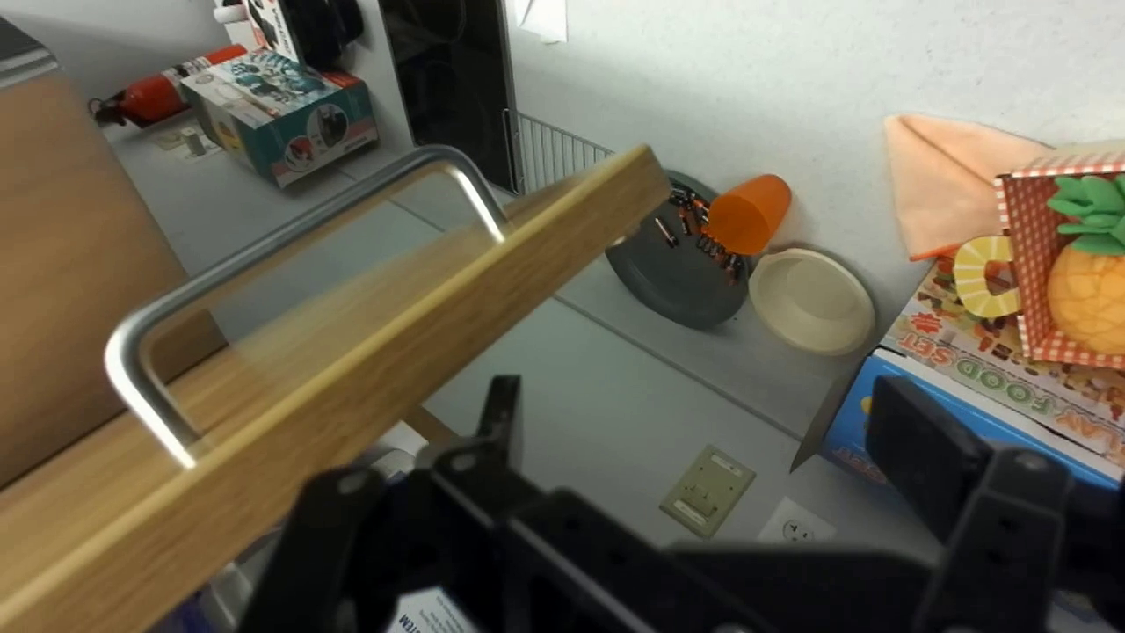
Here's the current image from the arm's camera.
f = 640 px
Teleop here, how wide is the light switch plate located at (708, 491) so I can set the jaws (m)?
About 0.073 m.
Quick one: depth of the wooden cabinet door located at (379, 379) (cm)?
That's 15.1 cm.
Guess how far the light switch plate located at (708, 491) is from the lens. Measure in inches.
Roughly 32.1 in from the viewpoint.
